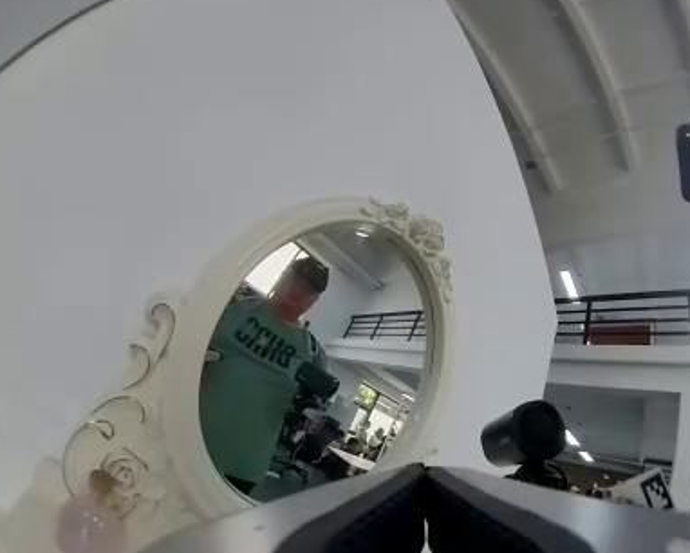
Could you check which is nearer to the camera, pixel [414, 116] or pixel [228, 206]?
pixel [228, 206]
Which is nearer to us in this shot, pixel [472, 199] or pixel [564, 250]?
pixel [472, 199]
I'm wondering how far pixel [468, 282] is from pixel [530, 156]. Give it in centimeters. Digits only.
506.8
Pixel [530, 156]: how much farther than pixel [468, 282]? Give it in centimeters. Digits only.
345.9
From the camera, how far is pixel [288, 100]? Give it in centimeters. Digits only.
50.8
